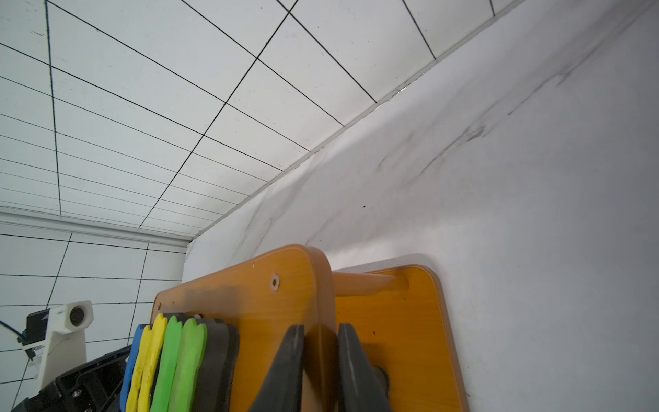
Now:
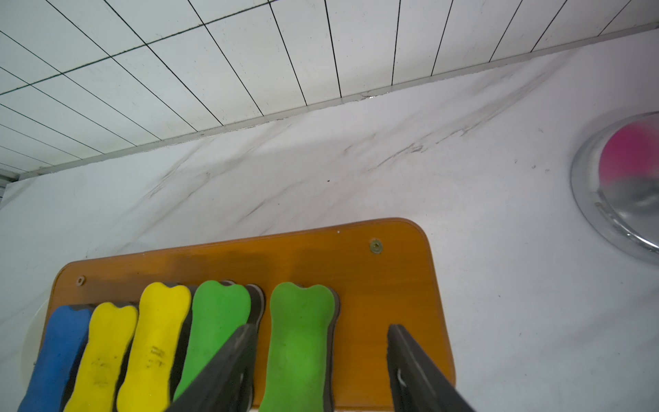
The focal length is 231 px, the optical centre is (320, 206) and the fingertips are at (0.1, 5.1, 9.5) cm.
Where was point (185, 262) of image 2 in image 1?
[188, 295]
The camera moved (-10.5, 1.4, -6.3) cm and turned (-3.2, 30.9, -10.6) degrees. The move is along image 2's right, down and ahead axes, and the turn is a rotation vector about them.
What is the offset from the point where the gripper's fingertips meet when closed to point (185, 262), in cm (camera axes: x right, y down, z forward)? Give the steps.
Match in image 1: (188, 295)
Lens distortion: small
With the camera's turn undone = (188, 295) rotated by (3.2, -30.9, 10.6) degrees = (-114, 282)
Parallax in x = -114 - 185 = -299 px
Pixels from centre = -114 - 320 = -434 px
Depth = (focal length · move right - pixels from centre · move ahead) / parallax = (231 · (-10.5) - (-434) · (-6.3)) / (-299) = (-2425.5 - 2734.2) / (-299) = -5159.7 / (-299) = 17.3 cm
Right of the camera ≈ -10.1 cm
Down from the camera ≈ 3.9 cm
Offset = (right, down, depth) - fingertips = (-10.1, 3.9, 17.3) - (0.1, 5.1, 9.5) = (-10.2, -1.2, 7.8) cm
Between the fingers? no
